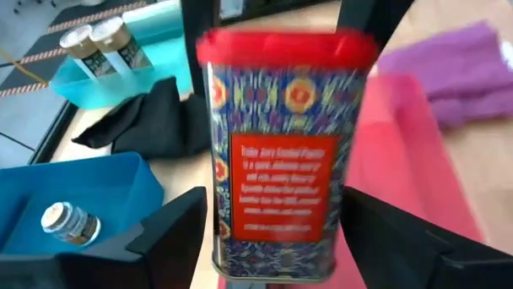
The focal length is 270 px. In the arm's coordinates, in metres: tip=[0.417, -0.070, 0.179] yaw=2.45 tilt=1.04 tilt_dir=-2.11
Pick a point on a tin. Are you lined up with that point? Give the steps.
Tin: at (281, 160)
Spot straight below the gripper: (270, 202)
Gap right in the image ≈ 0.009 m
Gap up in the image ≈ -0.004 m
Image right, in the arm's axes = (cos(yaw), sin(yaw)) = (cos(2.45), sin(2.45)) = (-0.770, 0.638)
Image up, in the arm's axes = (-sin(yaw), cos(yaw)) = (-0.638, -0.770)
Move = gap right * image right + gap up * image up = 0.009 * (-0.770, 0.638) + (-0.004) * (-0.638, -0.770) = (-0.004, 0.009) m
Goal = tip + move = (0.417, -0.070) + (-0.004, 0.009) = (0.413, -0.061) m
Length of the move = sqrt((-0.004)^2 + 0.009^2) = 0.010 m
Lined up (within 0.02 m)? 0.010 < 0.02, so yes
